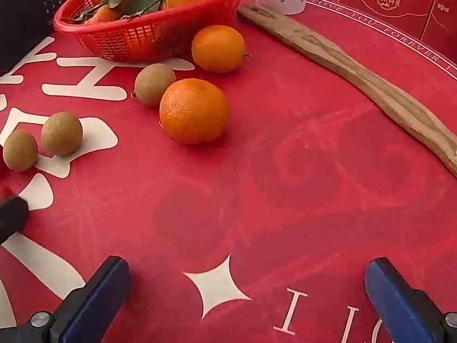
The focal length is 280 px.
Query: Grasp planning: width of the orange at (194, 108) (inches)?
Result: 1.4 inches
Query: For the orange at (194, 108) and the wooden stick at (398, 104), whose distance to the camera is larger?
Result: the wooden stick
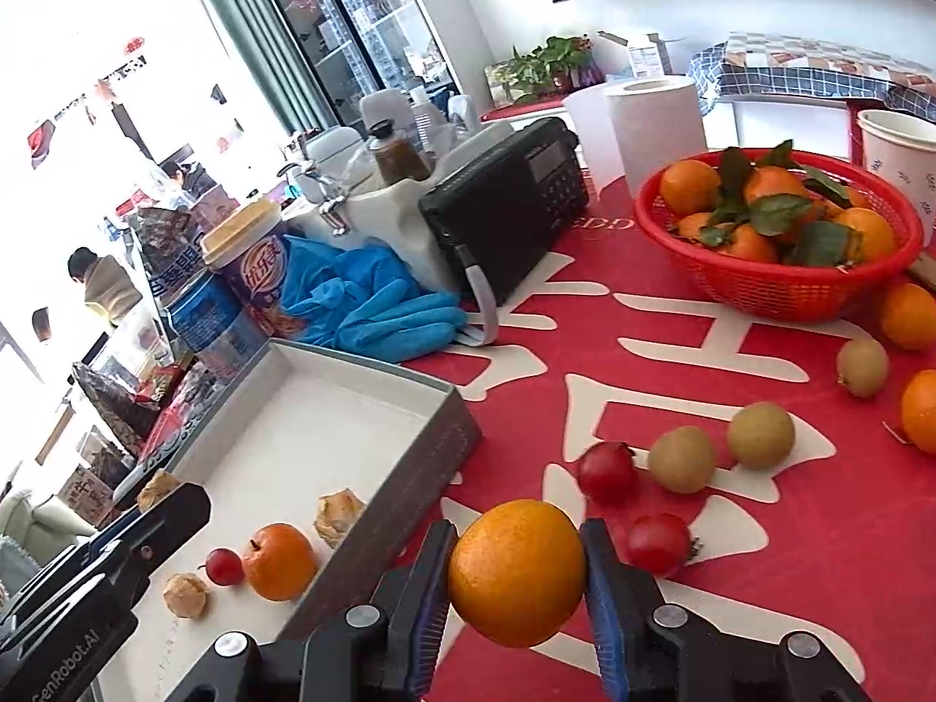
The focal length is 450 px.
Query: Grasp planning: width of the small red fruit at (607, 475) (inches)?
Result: 0.9 inches
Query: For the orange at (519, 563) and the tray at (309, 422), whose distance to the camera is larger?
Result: the tray
